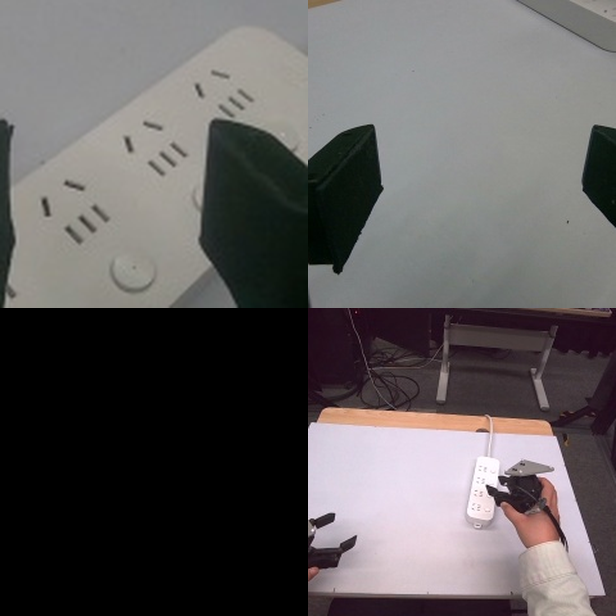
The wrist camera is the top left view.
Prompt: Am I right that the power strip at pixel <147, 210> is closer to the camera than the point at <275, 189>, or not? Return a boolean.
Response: false

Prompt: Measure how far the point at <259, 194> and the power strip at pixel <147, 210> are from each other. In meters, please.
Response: 0.12

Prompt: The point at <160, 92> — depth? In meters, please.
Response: 0.24

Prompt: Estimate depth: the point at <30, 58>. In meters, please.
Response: 0.27

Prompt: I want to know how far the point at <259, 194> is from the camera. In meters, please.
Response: 0.09

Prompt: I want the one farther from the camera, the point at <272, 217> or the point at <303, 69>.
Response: point at <303, 69>

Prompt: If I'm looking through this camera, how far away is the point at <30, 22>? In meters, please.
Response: 0.29

